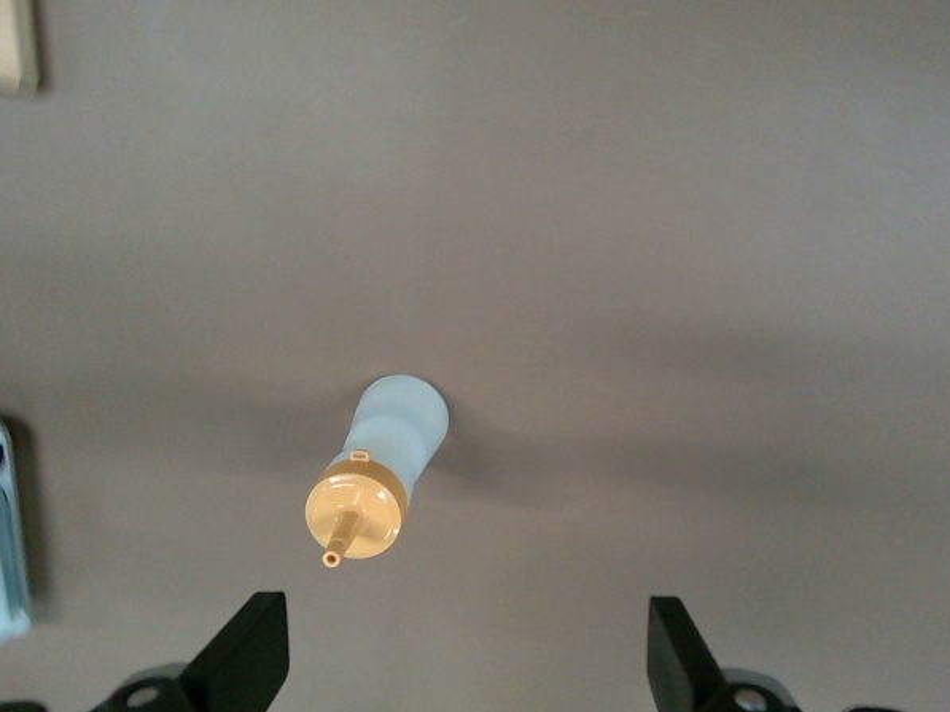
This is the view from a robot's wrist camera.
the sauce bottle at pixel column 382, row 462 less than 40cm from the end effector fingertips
yes
